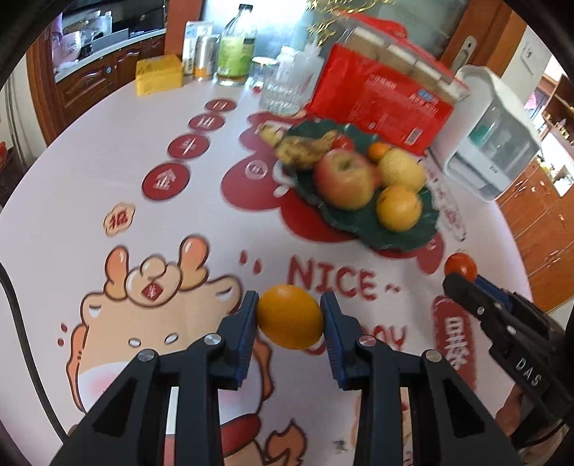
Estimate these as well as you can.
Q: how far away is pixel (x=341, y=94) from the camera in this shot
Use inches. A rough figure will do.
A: 13
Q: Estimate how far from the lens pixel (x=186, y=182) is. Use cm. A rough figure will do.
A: 22
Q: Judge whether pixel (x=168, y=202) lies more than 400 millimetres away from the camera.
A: No
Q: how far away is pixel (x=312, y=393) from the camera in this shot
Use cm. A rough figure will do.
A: 14
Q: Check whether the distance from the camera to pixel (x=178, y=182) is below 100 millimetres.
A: No
